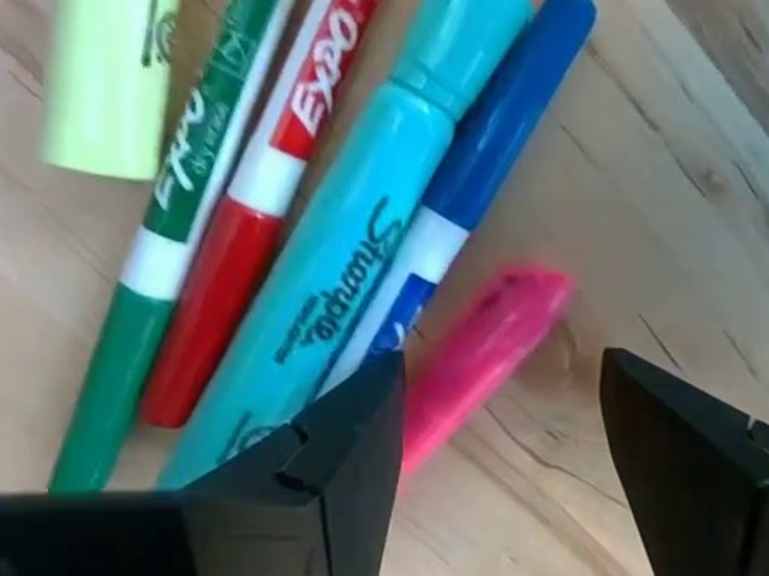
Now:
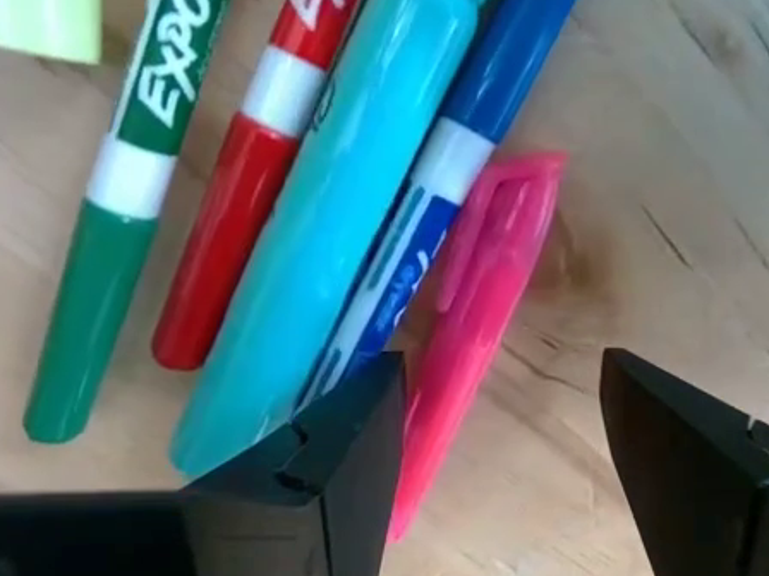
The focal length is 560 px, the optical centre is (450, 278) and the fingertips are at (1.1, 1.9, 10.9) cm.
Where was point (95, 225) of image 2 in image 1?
[124, 305]
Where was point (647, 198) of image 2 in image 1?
[643, 308]
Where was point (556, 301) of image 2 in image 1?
[559, 397]
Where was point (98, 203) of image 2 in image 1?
[129, 287]
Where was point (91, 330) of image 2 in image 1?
[119, 398]
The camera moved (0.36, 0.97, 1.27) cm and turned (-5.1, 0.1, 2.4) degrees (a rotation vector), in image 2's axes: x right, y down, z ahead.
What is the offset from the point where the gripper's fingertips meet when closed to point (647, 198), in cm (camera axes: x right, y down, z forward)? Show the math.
In image 1: (643, 308)
Lens distortion: small
With the camera's turn undone = (643, 308) rotated by (5.1, -0.1, -2.4) degrees = (642, 250)
Disparity in y = 250 - 198 = 52 px
Pixels from centre = 250 - 278 = -28 px
Depth = (focal length * move down - pixels from centre * move ahead) / disparity = (560 * 0.97 - (-28) * 1.27) / 52 = (543.2 - (-35.56)) / 52 = 578.76 / 52 = 11.1 cm
Right of the camera = (x - centre x) * depth / focal length = (647 - 450) * 11.1 / 560 = 3.9 cm
Down from the camera = (y - centre y) * depth / focal length = (198 - 278) * 11.1 / 560 = -1.6 cm
From the fingertips = (right, down, depth) - fingertips = (3.9, -1.6, 11.1) - (1.1, 1.9, 10.9) = (2.8, -3.5, 0.2) cm
Would closing now pinch that exact spot? no
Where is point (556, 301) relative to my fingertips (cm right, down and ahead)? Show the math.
In image 1: (559, 397)
Lens distortion: small
With the camera's turn undone = (559, 397) rotated by (5.1, -0.1, -2.4) degrees = (560, 341)
Disparity in y = 341 - 301 = 40 px
Pixels from centre = 341 - 278 = 63 px
Depth = (focal length * move down - pixels from centre * move ahead) / disparity = (560 * 0.97 - 63 * 1.27) / 40 = (543.2 - 80.01) / 40 = 463.19 / 40 = 11.6 cm
Right of the camera = (x - centre x) * depth / focal length = (556 - 450) * 11.6 / 560 = 2.2 cm
Down from the camera = (y - centre y) * depth / focal length = (301 - 278) * 11.6 / 560 = 0.5 cm
From the fingertips = (right, down, depth) - fingertips = (2.2, 0.5, 11.6) - (1.1, 1.9, 10.9) = (1.1, -1.4, 0.7) cm
Would closing now pinch that exact spot? maybe
